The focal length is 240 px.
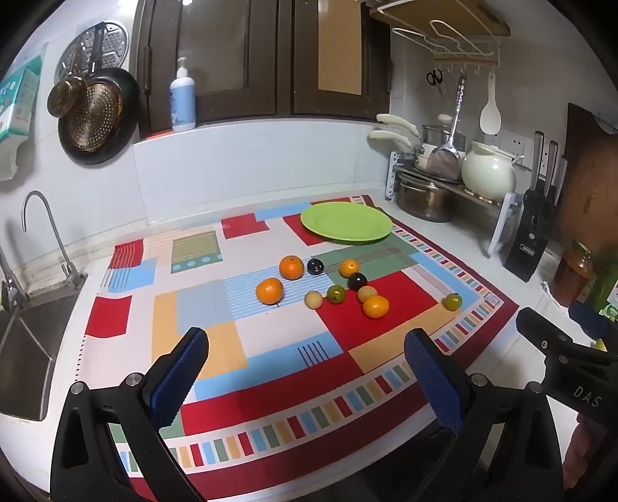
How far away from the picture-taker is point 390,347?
0.275 m

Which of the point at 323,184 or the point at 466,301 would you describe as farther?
the point at 323,184

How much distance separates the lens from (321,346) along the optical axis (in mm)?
281

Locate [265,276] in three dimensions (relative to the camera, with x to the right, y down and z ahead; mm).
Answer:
(-69, 25, 398)

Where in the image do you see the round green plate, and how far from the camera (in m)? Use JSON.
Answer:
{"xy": [347, 223], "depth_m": 0.564}

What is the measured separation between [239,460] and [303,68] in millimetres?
791

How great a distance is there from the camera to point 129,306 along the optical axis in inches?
12.41

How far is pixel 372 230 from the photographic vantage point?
20.95 inches

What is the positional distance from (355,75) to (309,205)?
464 mm

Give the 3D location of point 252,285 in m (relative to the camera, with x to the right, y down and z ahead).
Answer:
(-0.088, 0.039, 0.376)

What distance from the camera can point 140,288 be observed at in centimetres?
35.7

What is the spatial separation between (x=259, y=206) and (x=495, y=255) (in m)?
0.631

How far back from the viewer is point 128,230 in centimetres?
45.8

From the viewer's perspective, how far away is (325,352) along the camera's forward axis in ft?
0.895

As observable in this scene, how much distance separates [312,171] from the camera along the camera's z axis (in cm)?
61.1

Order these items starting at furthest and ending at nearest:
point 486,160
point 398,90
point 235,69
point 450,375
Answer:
point 398,90
point 235,69
point 486,160
point 450,375

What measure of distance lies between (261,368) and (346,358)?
3.96 inches

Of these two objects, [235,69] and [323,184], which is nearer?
[235,69]
